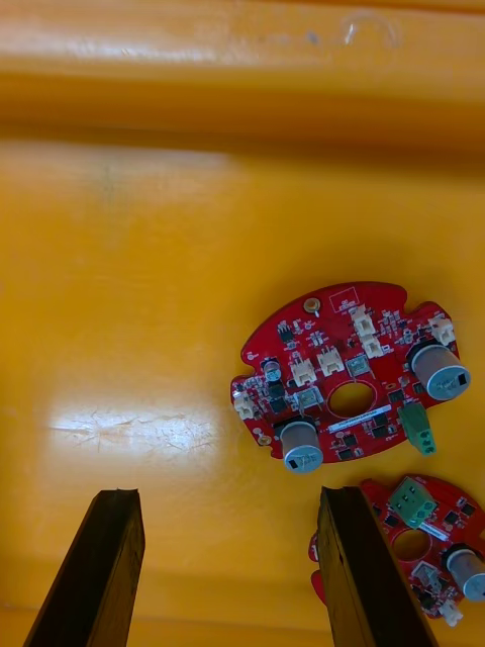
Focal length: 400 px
Find the distance between the point at <470, 555> and the camera. [centimeters] Tell me briefly.
Estimated at 19.4 cm.
what depth is the point at <251, 329> at
[centimeters] Tell me briefly.
Maybe 16.5 cm.
Range to the point at <31, 364>? [centimeters] Tell me briefly.
That's 17.5 cm.
depth of the point at <206, 535>
[centimeters] Tell me briefly.
Around 20.7 cm.
What is the distance between the camera and the point at <111, 284>? [centimeters] Tell me briefly.
16.0 cm from the camera.
i need the depth for the point at <173, 462>
[centimeters] Tell me briefly.
Roughly 19.1 cm.
